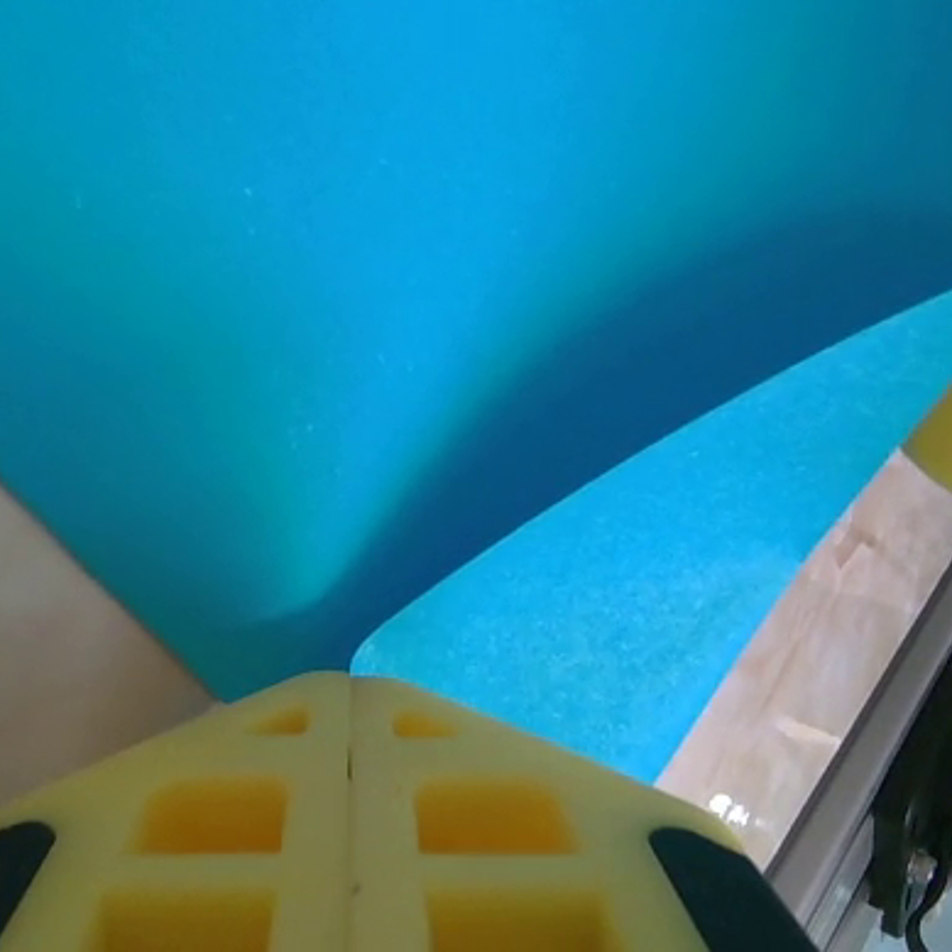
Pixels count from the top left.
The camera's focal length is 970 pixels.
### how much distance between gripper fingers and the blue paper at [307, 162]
~2.1 in

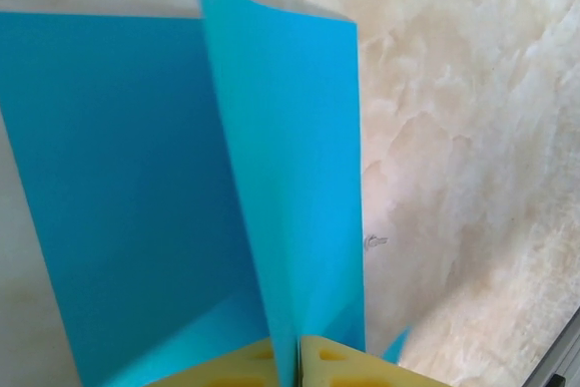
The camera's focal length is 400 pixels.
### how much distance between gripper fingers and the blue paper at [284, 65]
~2.9 in

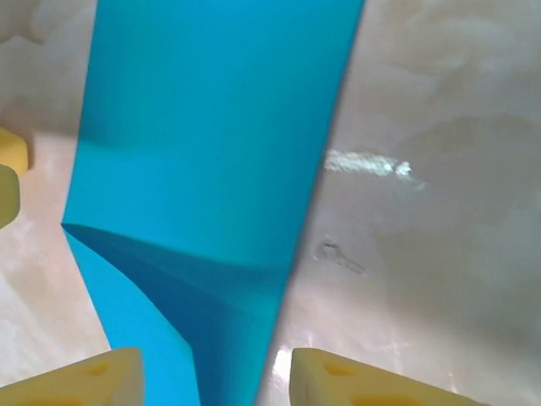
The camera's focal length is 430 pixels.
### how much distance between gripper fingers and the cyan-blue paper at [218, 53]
~3.6 in

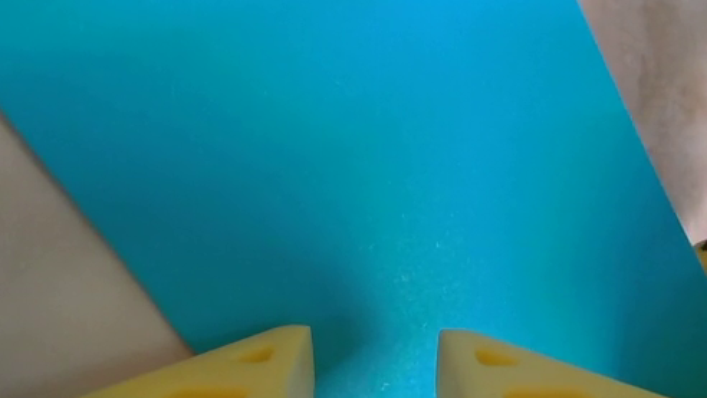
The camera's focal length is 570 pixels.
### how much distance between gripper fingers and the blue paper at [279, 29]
~2.2 in

